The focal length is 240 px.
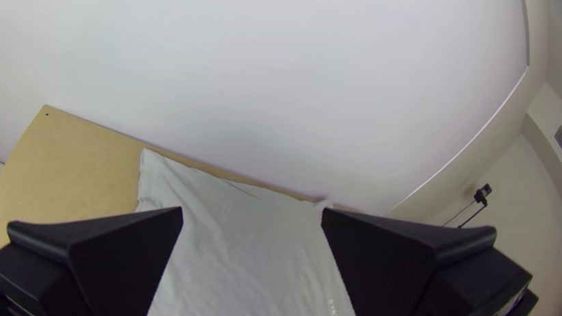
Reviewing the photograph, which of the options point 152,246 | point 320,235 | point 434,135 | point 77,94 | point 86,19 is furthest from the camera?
point 434,135

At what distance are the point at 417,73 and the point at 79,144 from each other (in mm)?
798

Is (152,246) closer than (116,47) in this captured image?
Yes

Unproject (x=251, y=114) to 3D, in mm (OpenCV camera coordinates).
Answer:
(-62, -92, 495)

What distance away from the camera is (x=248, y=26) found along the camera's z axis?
352mm

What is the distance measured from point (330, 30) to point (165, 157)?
43.2cm

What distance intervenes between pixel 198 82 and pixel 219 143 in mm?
166

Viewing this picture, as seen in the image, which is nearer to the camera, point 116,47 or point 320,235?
point 116,47

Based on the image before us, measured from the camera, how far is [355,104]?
547 millimetres

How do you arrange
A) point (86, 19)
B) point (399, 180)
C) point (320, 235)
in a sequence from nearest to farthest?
point (86, 19)
point (320, 235)
point (399, 180)

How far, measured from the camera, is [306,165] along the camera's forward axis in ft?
2.20

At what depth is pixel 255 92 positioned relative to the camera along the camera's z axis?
45.6 cm

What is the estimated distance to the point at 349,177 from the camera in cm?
78.4

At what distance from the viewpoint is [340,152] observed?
67.2 centimetres

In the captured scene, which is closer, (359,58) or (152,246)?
(152,246)

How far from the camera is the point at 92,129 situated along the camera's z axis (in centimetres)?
37.3

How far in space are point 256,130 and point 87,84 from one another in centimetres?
38.4

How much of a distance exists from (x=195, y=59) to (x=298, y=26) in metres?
0.19

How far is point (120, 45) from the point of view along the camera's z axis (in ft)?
0.98

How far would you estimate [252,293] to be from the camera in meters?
0.40

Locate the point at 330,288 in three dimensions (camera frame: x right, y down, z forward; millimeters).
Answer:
(140, 343, 546)

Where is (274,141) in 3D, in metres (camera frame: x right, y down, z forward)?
(-0.015, -0.040, 0.571)

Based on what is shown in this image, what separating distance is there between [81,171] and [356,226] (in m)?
0.44
